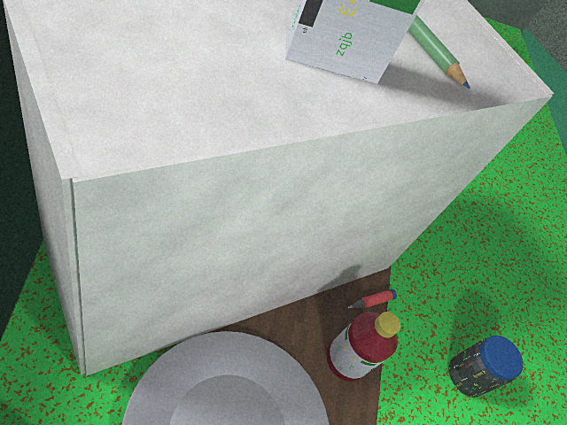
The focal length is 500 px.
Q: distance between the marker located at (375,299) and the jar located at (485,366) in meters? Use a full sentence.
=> Measured in 3D, the distance from the marker located at (375,299) to the jar located at (485,366) is 0.185 m.
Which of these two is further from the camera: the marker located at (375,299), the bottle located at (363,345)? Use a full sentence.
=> Of the marker located at (375,299) and the bottle located at (363,345), the camera is farther from the marker.
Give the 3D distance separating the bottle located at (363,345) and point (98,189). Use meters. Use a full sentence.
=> The distance separating the bottle located at (363,345) and point (98,189) is roughly 0.433 m.
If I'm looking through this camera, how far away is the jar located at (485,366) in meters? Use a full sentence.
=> The jar located at (485,366) has a depth from the camera of 0.709 m.
